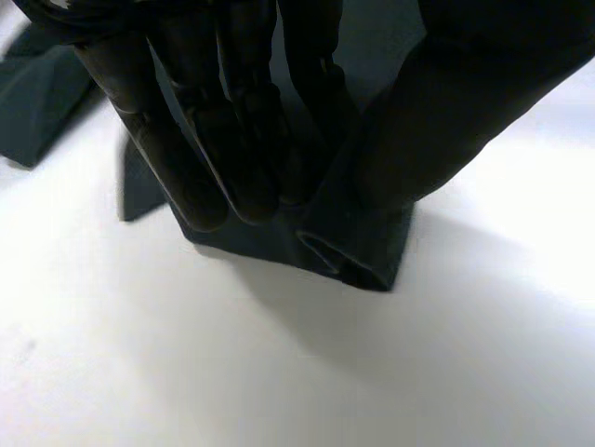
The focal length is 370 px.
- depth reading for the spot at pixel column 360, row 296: 334 mm
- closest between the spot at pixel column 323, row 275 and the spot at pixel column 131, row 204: the spot at pixel column 323, row 275
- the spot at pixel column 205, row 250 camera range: 390 mm
